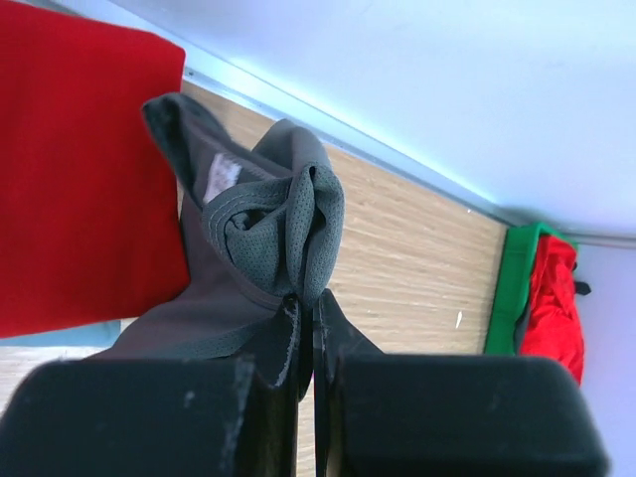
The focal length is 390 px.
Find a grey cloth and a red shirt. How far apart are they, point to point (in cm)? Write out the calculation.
Grey cloth: at (269, 234), depth ~ 14.0 cm
Red shirt: at (80, 169), depth ~ 23.7 cm
Difference across the image ~ 13.5 cm
Depth difference = 23.7 - 14.0 = 9.7 cm
Straight-line distance = sqrt(difference across the image**2 + depth difference**2) = sqrt(13.5**2 + 9.7**2) = 16.6 cm
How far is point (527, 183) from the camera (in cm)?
57.5
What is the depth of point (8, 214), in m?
0.217
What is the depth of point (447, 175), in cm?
62.1
